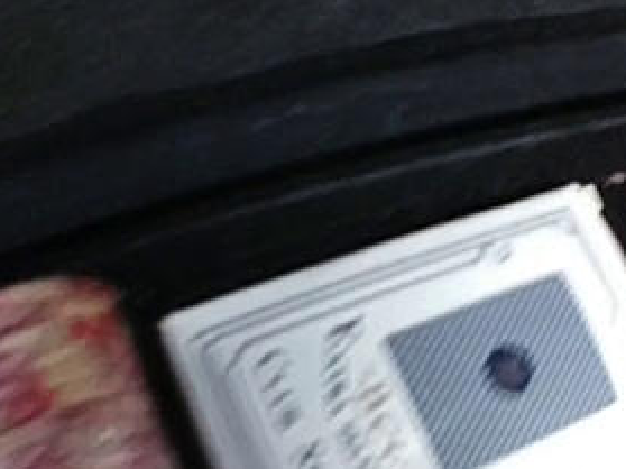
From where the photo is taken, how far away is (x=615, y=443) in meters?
0.133

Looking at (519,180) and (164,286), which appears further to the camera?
(519,180)

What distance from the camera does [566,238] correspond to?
0.482 feet

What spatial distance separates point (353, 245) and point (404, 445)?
39 mm

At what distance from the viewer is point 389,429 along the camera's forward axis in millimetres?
127

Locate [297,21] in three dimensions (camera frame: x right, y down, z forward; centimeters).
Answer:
(-0.4, -3.8, 13.1)

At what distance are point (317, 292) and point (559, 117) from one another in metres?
0.059

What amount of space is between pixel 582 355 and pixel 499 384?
0.019 metres

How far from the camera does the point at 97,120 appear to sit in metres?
0.125

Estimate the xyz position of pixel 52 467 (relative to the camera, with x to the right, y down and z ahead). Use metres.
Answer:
(-0.038, 0.032, 0.100)

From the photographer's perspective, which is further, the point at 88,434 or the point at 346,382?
the point at 346,382

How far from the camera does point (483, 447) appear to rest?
0.128 m

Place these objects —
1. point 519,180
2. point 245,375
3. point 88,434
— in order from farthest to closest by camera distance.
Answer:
point 519,180 > point 245,375 > point 88,434

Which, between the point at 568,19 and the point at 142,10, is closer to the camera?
the point at 142,10

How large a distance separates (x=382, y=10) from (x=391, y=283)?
51 millimetres

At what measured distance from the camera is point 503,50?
0.147 metres

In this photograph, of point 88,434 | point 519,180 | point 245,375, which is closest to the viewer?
point 88,434

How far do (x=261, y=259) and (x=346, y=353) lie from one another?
2.4 centimetres

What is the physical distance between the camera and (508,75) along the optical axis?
0.481 ft

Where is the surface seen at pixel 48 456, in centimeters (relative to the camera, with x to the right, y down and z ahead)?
(-3.9, 3.0, 10.1)

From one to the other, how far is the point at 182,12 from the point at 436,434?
8.4 cm

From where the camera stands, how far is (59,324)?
11.1 centimetres

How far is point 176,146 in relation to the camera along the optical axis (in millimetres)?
126
